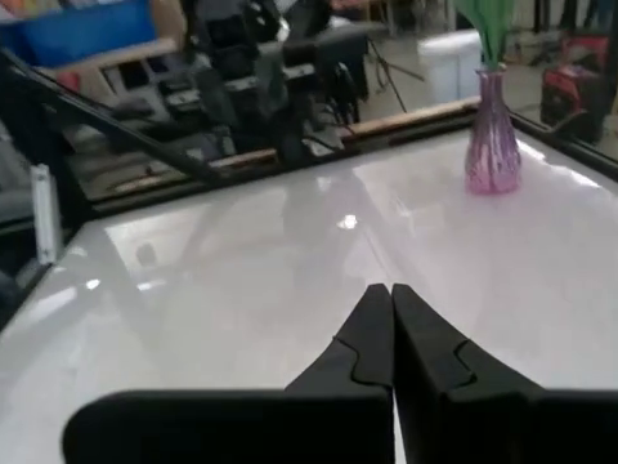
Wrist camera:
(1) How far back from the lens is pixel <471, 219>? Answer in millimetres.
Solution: Around 470 millimeters.
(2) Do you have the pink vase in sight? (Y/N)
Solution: Y.
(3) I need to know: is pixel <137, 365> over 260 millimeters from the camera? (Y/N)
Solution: Y.
